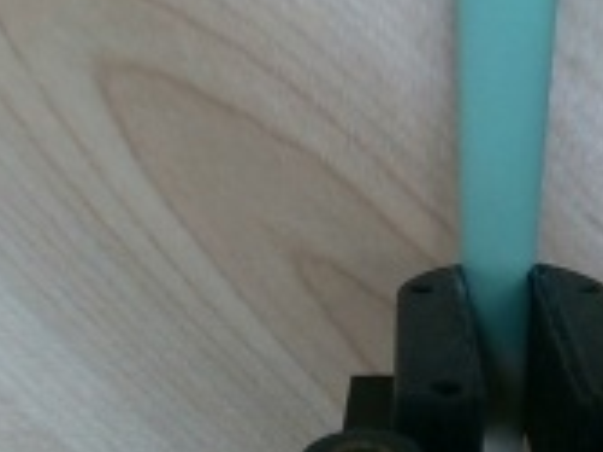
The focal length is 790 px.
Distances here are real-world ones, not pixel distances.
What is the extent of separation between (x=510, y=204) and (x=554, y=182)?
0.096ft

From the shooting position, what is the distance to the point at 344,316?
12.3 cm

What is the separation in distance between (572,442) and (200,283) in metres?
0.069

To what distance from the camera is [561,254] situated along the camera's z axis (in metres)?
0.109

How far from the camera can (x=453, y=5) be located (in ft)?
0.378

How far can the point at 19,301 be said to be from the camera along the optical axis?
132 millimetres

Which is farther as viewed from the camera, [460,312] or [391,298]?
[391,298]

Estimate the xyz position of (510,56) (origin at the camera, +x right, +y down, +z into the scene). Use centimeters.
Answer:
(2.2, -1.8, 8.2)

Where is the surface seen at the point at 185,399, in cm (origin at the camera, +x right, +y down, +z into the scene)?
(-1.8, 2.8, 12.9)

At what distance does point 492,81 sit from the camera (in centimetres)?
8.4

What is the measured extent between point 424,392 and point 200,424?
0.209ft

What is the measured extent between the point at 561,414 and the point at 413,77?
0.058m

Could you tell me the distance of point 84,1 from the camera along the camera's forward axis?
123 mm

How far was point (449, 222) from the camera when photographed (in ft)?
0.377

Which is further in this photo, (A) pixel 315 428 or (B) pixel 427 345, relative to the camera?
(A) pixel 315 428

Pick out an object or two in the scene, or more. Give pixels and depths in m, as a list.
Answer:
- teal strip (507, 66): 0.083 m

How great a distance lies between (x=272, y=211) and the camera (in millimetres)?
123
